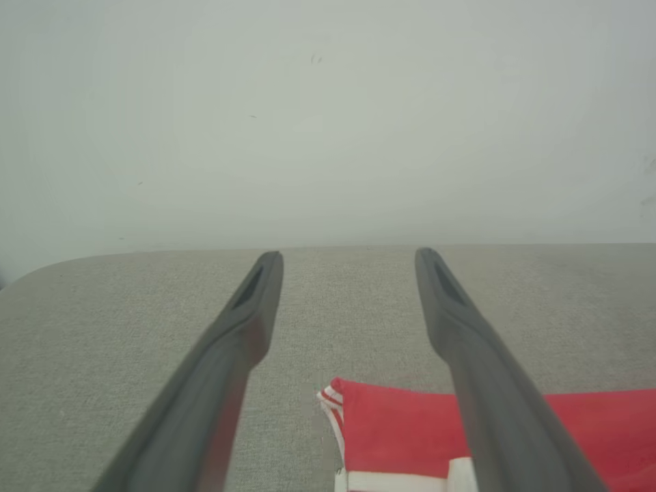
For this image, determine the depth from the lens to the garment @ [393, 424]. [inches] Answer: 9.5 in
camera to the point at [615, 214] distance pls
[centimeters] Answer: 69.5 cm
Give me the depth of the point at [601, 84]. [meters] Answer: 0.558 m
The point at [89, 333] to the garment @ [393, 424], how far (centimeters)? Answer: 30.5 cm
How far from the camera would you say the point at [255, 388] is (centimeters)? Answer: 28.4 cm
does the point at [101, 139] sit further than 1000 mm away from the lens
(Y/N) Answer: N
